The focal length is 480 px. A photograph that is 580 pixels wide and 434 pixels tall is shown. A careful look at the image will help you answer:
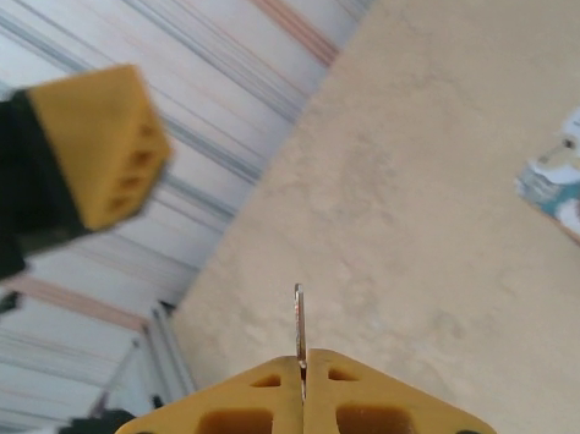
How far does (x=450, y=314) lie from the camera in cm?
37.4

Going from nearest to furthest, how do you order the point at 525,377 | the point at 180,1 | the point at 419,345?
1. the point at 525,377
2. the point at 419,345
3. the point at 180,1

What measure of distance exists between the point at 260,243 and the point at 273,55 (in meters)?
0.28

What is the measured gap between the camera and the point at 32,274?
2.164 ft

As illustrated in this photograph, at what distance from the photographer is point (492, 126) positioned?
16.45 inches

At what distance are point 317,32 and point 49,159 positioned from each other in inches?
24.61

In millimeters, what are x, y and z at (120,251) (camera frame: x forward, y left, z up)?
(700, 244, -49)

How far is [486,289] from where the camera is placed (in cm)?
36.0

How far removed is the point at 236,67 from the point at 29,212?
1.810 feet

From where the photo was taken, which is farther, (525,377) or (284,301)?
(284,301)

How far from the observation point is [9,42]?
21.84 inches

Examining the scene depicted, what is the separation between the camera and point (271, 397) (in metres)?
0.07

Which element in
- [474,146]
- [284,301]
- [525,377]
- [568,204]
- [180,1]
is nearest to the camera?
[568,204]

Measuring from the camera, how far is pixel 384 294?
435 mm

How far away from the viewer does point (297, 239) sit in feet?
1.88

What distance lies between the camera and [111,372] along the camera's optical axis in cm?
76.4

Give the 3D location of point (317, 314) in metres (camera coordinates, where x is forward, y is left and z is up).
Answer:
(0.492, -0.028, -0.100)

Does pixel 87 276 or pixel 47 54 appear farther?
pixel 87 276

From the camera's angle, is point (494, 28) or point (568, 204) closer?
point (568, 204)

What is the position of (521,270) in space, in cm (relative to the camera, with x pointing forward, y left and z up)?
(34.4, -17.0, -4.0)

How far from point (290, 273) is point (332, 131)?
19.2cm

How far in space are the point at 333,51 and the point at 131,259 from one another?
1.429ft

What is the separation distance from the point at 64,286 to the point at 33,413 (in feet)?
0.71
